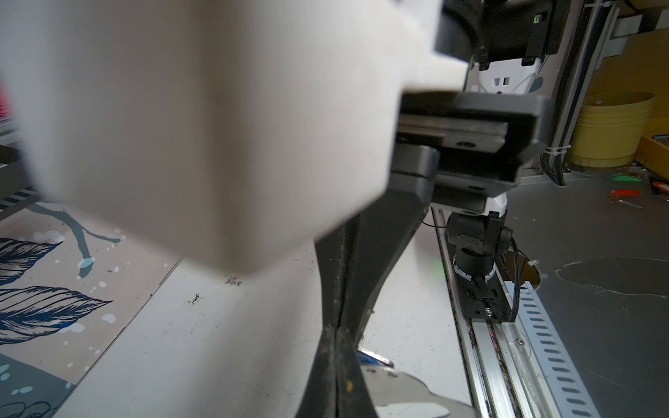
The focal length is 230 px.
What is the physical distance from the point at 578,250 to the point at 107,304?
1007 millimetres

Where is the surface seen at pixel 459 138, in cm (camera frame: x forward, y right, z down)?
(7.8, 4.2, -2.0)

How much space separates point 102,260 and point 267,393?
0.50 m

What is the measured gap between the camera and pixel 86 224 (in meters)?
0.53

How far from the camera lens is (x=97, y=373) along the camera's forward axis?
475mm

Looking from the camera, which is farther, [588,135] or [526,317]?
[588,135]

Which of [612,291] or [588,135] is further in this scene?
[588,135]

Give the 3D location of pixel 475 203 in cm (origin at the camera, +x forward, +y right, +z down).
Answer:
(10.9, 6.6, 0.0)

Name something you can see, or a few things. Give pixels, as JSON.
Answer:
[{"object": "grey plate", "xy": [398, 394]}, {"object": "blue tag", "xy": [373, 358]}]

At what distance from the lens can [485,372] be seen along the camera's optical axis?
1.105ft

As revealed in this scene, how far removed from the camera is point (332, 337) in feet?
0.28

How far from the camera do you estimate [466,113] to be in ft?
0.24

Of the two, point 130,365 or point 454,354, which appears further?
point 130,365

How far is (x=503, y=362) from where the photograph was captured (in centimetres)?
34.3

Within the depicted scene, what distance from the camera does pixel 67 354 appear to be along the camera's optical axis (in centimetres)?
48.4

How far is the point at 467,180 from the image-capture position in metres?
0.09

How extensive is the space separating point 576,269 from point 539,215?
13.9 centimetres

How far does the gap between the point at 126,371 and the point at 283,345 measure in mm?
326
